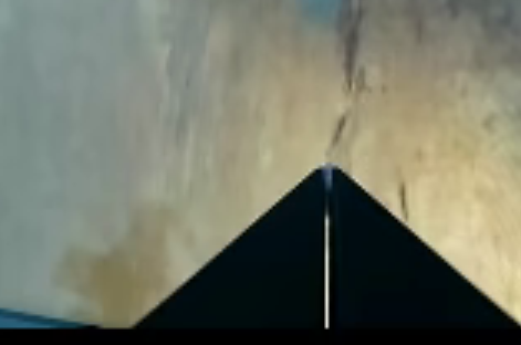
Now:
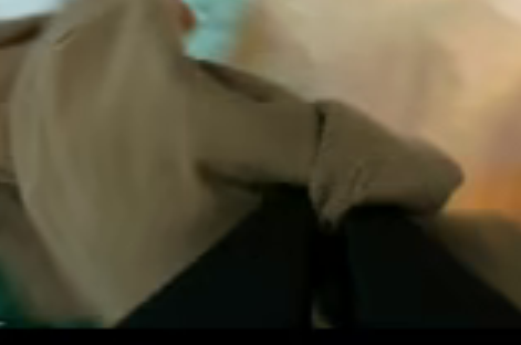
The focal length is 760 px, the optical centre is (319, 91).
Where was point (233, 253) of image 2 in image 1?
on the gripper
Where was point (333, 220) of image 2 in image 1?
moved
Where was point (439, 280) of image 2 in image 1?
on the gripper
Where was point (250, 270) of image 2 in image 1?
on the gripper
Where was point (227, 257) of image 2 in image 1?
on the gripper
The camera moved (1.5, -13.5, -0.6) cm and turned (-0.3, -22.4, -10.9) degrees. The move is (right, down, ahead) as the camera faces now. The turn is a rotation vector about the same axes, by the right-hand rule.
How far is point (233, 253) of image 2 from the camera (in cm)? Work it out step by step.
In image 1: it moves with the camera, so can't triangulate
Estimated depth ≈ 14.5 cm
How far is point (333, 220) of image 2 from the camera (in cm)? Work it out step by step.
In image 1: it moved, so can't triangulate
Estimated depth ≈ 17.1 cm
